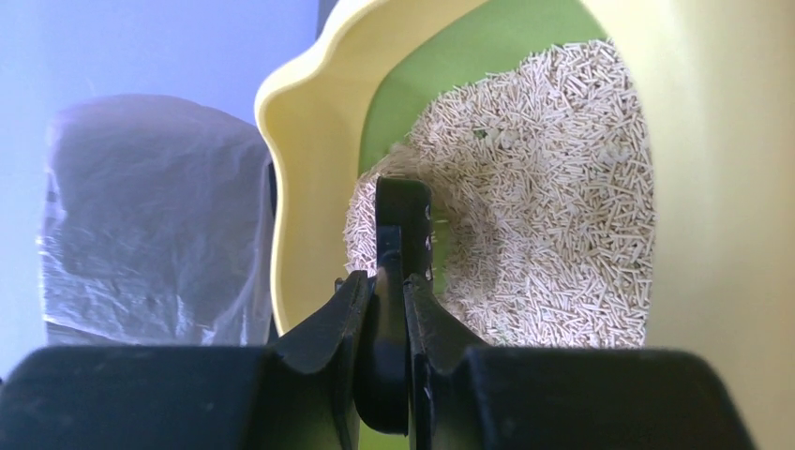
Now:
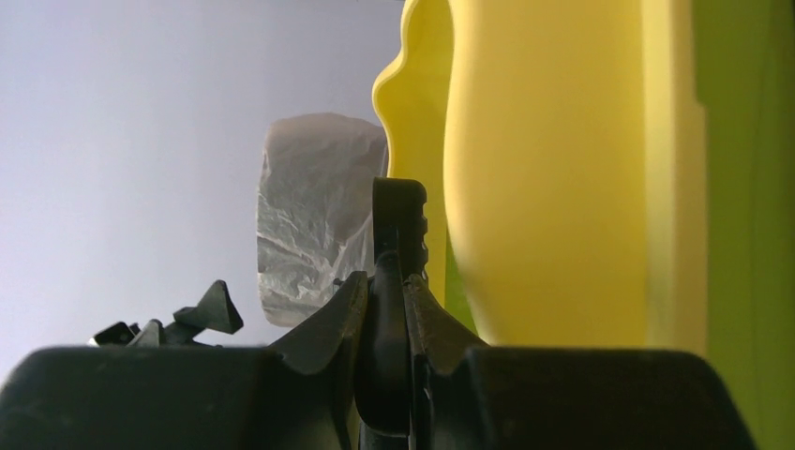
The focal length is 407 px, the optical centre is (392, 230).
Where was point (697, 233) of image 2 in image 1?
out of view
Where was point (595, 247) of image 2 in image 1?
out of view
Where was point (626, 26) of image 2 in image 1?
out of view
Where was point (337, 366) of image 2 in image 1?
on the gripper
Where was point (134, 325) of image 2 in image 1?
out of view
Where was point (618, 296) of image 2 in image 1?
out of view
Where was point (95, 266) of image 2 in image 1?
out of view
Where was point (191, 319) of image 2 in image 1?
out of view
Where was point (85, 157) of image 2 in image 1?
out of view
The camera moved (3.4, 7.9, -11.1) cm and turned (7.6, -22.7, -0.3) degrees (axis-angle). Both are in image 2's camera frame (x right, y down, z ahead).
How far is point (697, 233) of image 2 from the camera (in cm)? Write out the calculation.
Same point in image 1: out of view, so can't triangulate
Estimated depth ≈ 11.5 cm
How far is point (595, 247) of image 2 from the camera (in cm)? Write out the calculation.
Same point in image 1: out of view, so can't triangulate
Estimated depth ≈ 12.8 cm
